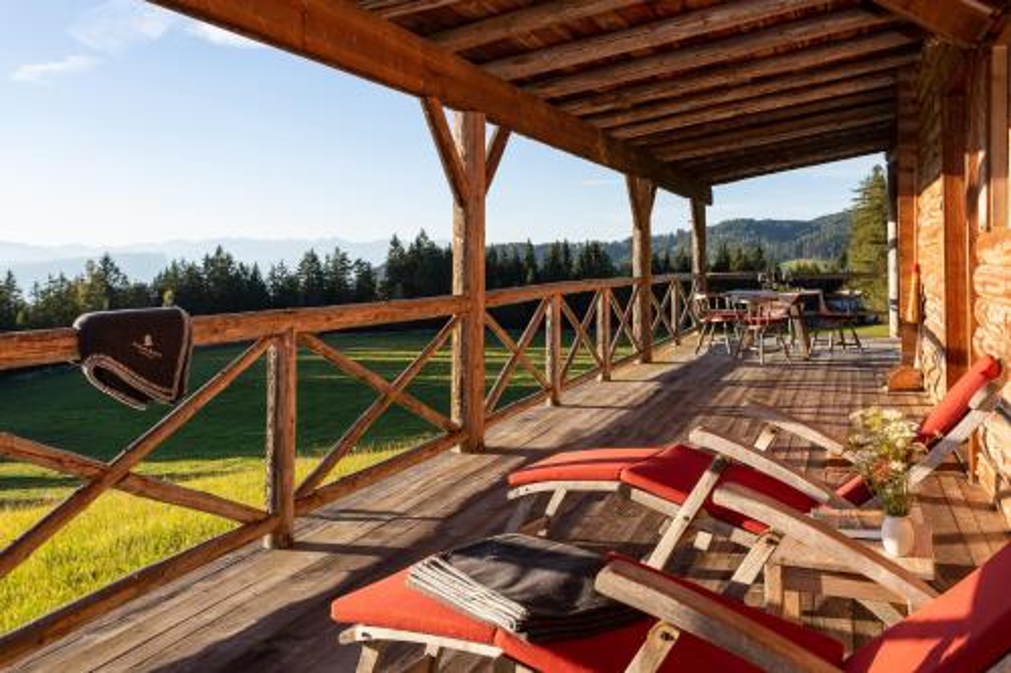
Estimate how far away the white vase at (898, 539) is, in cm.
230.1
